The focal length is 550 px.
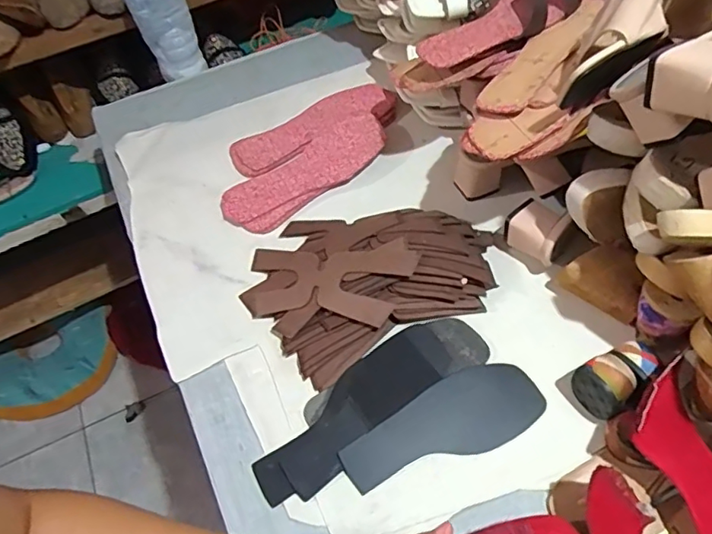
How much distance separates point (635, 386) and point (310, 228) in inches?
16.31

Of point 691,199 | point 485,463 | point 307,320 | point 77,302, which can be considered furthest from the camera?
point 77,302

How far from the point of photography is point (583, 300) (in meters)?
0.60

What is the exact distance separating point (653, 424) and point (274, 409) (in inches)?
14.57

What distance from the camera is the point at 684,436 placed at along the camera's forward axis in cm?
47.9

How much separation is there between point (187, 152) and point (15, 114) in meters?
0.49

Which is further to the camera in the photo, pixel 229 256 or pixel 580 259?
pixel 229 256

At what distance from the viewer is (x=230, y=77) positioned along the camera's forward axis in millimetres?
896

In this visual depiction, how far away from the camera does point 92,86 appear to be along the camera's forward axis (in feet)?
3.62

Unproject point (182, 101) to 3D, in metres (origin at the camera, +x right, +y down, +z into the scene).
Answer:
(-0.273, -0.261, 0.874)

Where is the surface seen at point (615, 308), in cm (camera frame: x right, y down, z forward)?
(28.4, 4.5, 58.1)

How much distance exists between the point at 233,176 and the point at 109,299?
829 millimetres

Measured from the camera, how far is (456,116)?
78.3 cm

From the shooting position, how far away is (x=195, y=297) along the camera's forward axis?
0.68m

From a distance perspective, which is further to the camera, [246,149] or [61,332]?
[61,332]

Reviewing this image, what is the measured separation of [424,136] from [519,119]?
25.5 cm

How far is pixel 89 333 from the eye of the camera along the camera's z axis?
153.6cm

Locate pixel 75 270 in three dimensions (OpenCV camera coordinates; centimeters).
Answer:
(-75.7, 0.8, 152.9)

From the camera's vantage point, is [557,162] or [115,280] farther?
[115,280]

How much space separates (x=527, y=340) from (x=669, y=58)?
1.042ft

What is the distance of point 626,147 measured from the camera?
488 millimetres

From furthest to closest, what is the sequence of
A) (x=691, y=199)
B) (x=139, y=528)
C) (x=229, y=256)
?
1. (x=229, y=256)
2. (x=691, y=199)
3. (x=139, y=528)

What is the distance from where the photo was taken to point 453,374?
1.890ft
